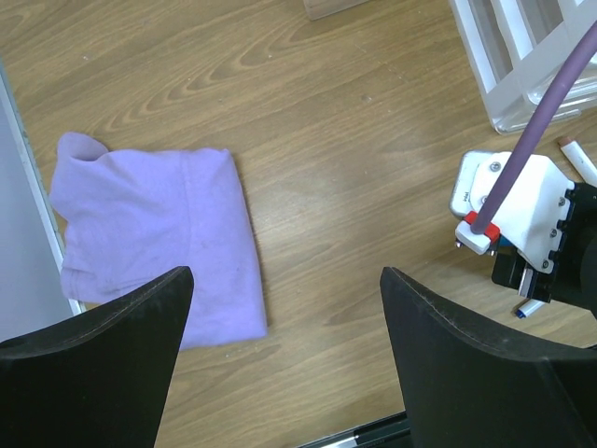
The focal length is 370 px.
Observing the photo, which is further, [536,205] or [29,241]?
[29,241]

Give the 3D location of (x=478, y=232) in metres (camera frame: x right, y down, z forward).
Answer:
(0.097, 0.002, 0.200)

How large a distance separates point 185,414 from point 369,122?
0.36m

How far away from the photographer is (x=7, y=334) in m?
0.36

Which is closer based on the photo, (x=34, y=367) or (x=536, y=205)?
(x=34, y=367)

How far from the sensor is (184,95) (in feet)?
1.28

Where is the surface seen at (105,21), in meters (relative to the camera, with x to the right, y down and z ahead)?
(-0.217, -0.229, 0.401)

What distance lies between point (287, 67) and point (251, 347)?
29.2cm

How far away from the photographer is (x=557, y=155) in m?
0.35

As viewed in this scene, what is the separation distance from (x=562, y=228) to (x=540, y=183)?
0.149 feet

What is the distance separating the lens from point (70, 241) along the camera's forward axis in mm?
386

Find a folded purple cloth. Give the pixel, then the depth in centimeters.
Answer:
(155, 243), 35.5 centimeters

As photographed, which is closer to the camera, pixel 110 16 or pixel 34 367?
pixel 34 367

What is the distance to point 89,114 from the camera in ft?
1.31

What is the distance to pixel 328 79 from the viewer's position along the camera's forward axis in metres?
0.37

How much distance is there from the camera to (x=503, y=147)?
0.35 metres

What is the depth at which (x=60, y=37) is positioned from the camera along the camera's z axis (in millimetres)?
406

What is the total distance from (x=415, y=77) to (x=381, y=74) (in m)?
0.03
